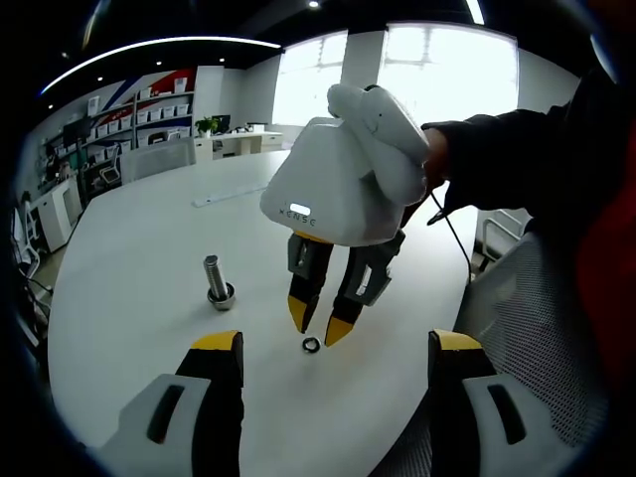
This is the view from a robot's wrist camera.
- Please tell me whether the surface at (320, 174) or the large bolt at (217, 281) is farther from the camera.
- The large bolt at (217, 281)
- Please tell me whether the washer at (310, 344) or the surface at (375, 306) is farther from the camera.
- The surface at (375, 306)
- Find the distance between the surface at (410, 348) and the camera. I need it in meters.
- 0.212 m
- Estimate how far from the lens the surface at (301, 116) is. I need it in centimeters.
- 353.3 cm
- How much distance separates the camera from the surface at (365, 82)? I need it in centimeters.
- 251.7 cm
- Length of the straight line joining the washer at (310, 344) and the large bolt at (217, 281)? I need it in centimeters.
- 12.3 cm
